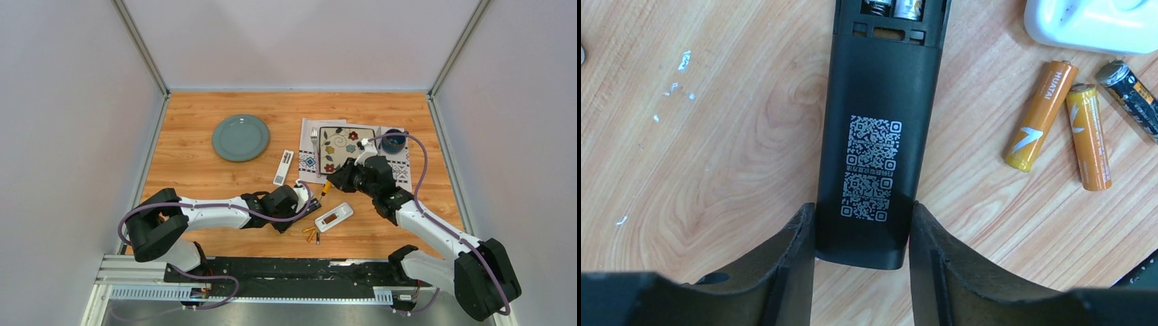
From the viewpoint of this photo, the black remote control at <878, 109> is 12.2 centimetres away.
The range from the camera to pixel <992, 211> is 15.2 centimetres.
Between pixel <790, 294> and pixel <804, 0>, the one more in the foreground is pixel <790, 294>.
Of pixel <1156, 31> and pixel <713, 170>, the camera is farther from pixel <713, 170>.
